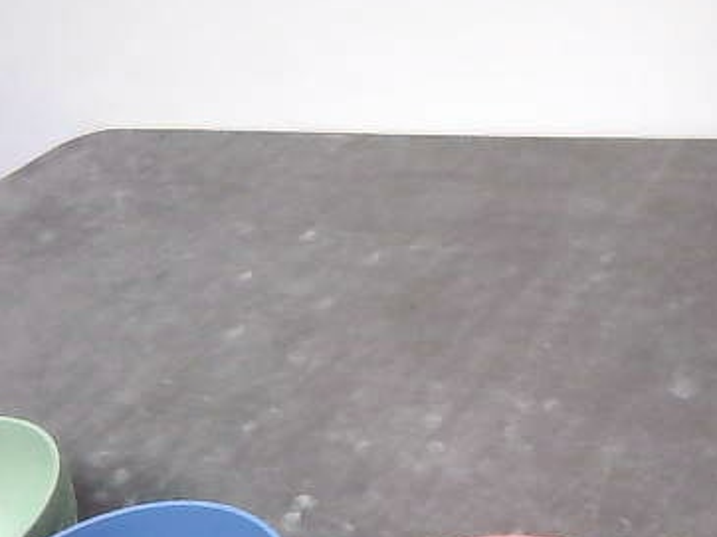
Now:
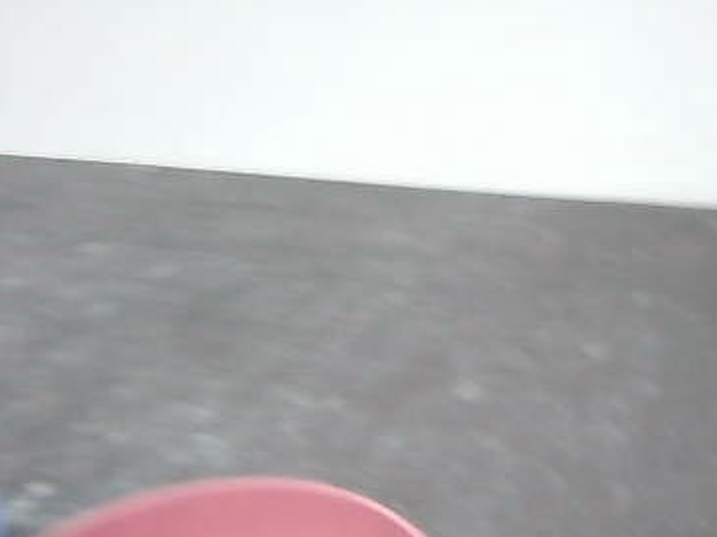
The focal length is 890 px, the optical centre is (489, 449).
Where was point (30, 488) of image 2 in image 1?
[299, 500]
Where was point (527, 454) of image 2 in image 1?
out of view
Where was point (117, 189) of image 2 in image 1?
[320, 162]
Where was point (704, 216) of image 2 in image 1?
out of view
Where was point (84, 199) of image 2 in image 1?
[292, 177]
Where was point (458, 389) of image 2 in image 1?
[672, 387]
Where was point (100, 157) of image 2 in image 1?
[299, 126]
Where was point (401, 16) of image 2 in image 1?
out of view
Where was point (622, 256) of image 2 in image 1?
out of view
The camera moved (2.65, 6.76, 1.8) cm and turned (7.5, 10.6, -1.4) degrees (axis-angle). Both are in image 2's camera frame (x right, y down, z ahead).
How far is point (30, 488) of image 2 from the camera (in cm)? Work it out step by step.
Same point in image 1: (299, 500)
Lens distortion: small
Corrected for the turn = (299, 500) rotated by (-7.5, -10.6, 1.4) degrees = (110, 618)
Shift in y = 618 - 488 = 130 px
Pixels from centre = 618 - 449 = 169 px
Depth = (focal length * move down - pixels from centre * move ahead) / shift = (890 * 6.76 - 169 * 1.8) / 130 = (6016.4 - 304.2) / 130 = 5712.2 / 130 = 43.9 cm
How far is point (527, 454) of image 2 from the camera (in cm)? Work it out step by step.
Same point in image 1: out of view, so can't triangulate
Estimated depth ~ 44.9 cm
